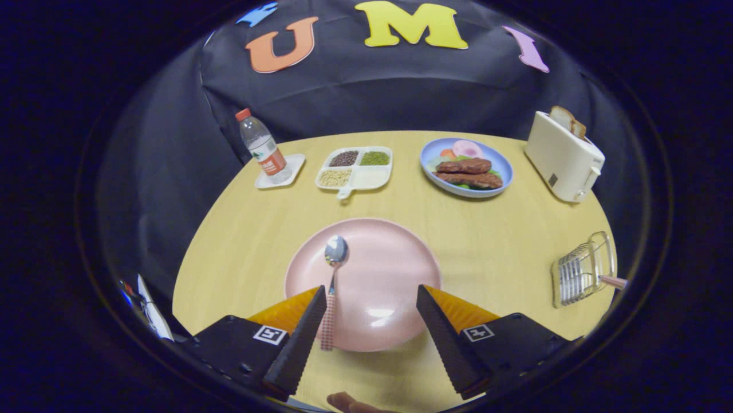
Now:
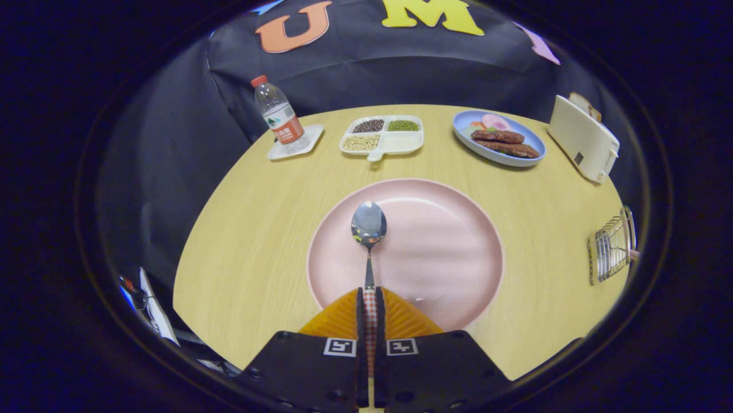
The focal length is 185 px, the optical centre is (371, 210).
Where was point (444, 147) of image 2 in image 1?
[409, 181]
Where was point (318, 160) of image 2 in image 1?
[297, 192]
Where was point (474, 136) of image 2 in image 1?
[438, 169]
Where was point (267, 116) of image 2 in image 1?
[251, 149]
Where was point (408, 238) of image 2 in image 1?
[364, 269]
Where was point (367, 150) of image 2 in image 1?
[339, 186]
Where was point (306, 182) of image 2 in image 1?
[286, 214]
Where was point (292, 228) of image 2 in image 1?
[275, 254]
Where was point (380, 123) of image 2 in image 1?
[355, 155]
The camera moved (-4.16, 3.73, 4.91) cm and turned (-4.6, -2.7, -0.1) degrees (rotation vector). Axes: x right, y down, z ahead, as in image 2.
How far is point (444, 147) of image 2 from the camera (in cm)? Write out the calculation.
Match in image 1: (409, 181)
Lens distortion: too large to triangulate
Estimated depth ≈ 31.8 cm
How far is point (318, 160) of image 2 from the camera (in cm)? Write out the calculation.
Match in image 1: (297, 192)
Lens distortion: too large to triangulate
Estimated depth ≈ 35.9 cm
